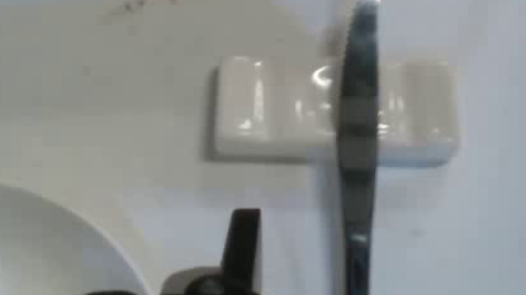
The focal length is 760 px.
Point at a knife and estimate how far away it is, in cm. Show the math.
Pixel: (356, 122)
Edge pixels: (337, 155), (376, 156)
Span in the image = √((376 − 337)² + (156 − 155)²) = 39 px
Physical span ≈ 1.6 cm
Distance = focal length × physical span / span in the image = 760 × 1.6 / 39 = 31.2 cm
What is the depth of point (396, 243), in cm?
32.8
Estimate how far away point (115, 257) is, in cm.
29.0
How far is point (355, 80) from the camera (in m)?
0.320
